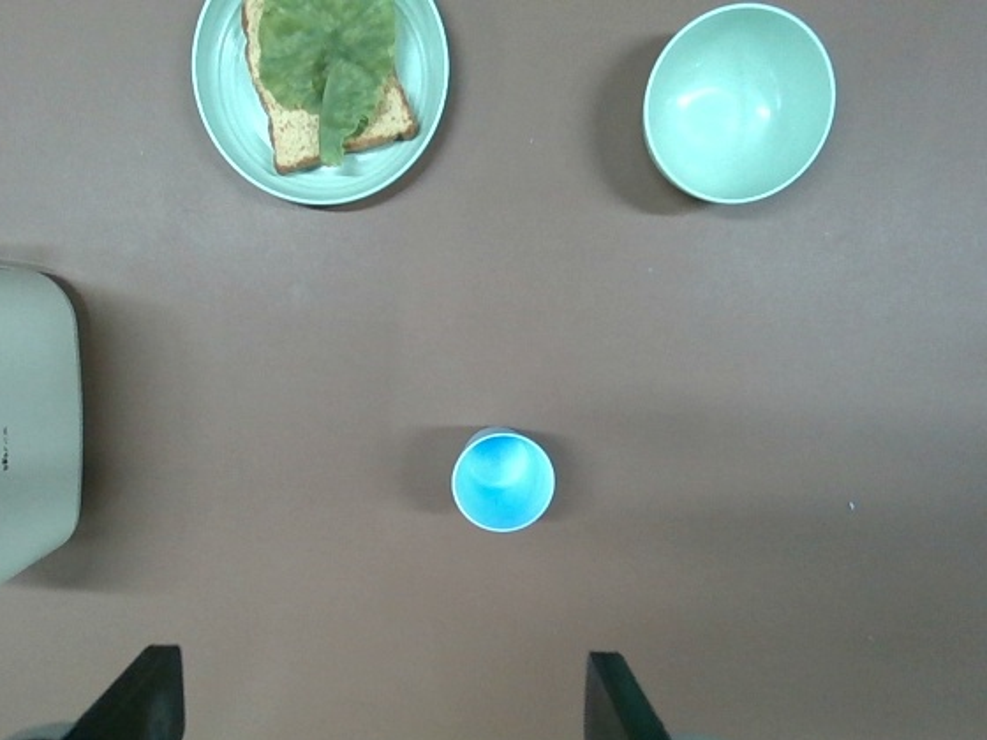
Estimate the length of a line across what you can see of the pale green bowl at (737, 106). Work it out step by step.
Real span: about 13.3 cm
Opposite edges: (644, 103), (834, 103)
Span in pixels = 834 - 644 = 190 px
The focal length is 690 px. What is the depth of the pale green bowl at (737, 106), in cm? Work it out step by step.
Distance = focal length * real span / span in pixels = 690 * 13.3 / 190 = 48.3 cm
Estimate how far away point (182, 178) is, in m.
0.563
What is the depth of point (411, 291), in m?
0.574
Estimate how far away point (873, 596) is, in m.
0.608
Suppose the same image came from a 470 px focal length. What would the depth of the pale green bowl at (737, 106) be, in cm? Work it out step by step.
Distance = focal length * real span / span in pixels = 470 * 13.3 / 190 = 32.9 cm
